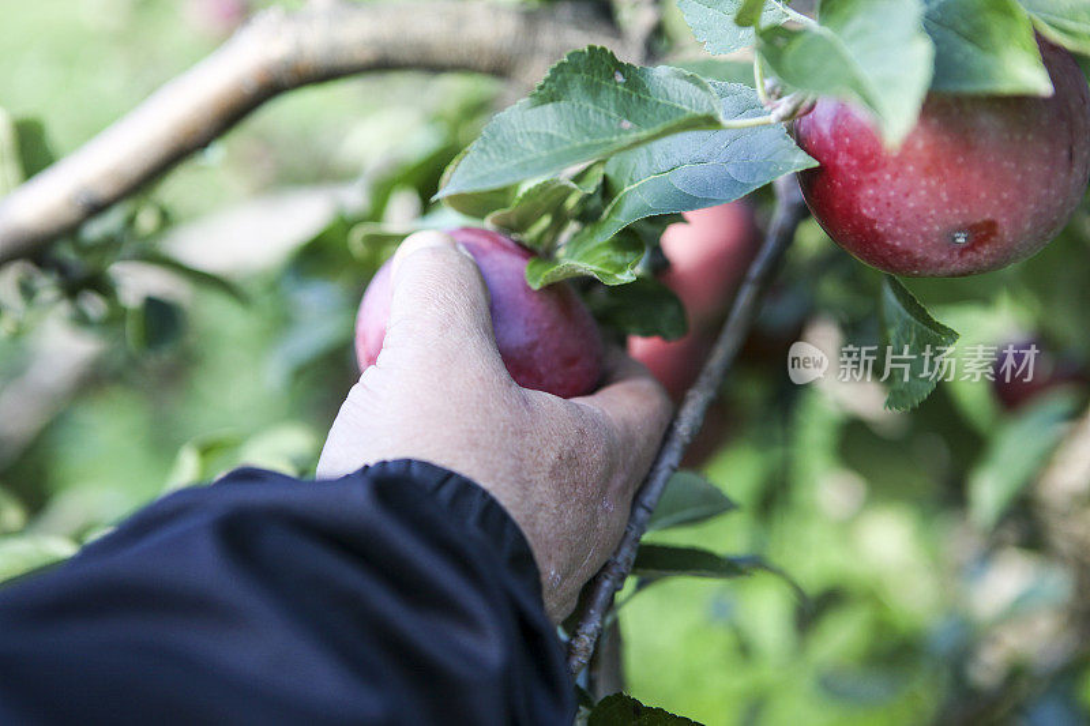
The green leaf at pixel column 583, row 120 further away than the ripe apple at pixel column 517, row 320? Format: JSON Answer: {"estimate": false}
depth from camera for pixel column 56, row 271
Measure in inches. Format: JSON Answer: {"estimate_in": 25.0}
If I'm looking through this camera, how far away is pixel column 443, row 476 in inches? Format: JSON Answer: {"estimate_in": 14.8}
Any idea how far the green leaf at pixel column 583, row 120 is from the ripe apple at pixel column 517, row 320 in inches? Format: JSON Answer: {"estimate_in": 3.6}
If I'm looking through this camera, how far away is pixel column 423, row 530 in inches? Format: JSON Answer: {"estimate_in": 14.3}
How much distance separates the camera from pixel column 466, row 492 in inches? Format: JSON Answer: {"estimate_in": 14.8}
Distance of pixel column 56, row 271 relative to pixel column 423, row 530 in inches? Format: JSON Answer: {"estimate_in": 13.4}
Estimate, in the real 3D scene, the distance from pixel column 443, row 476 to pixel column 466, row 492. Measure in inches. Format: JSON Answer: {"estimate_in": 0.3}
